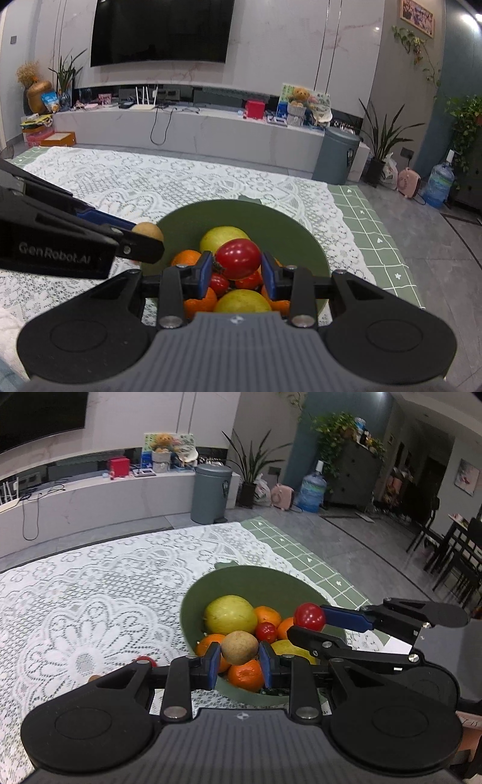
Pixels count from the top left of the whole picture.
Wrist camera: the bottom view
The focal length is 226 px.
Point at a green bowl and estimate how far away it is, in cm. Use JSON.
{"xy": [255, 581], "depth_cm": 32.6}
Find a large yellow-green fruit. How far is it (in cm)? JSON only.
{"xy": [230, 614], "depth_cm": 27.4}
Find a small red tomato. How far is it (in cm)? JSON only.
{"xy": [265, 632], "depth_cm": 27.9}
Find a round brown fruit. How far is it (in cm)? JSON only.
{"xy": [239, 646], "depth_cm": 14.8}
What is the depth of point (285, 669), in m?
0.101
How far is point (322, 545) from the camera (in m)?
1.657
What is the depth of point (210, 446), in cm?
157.0
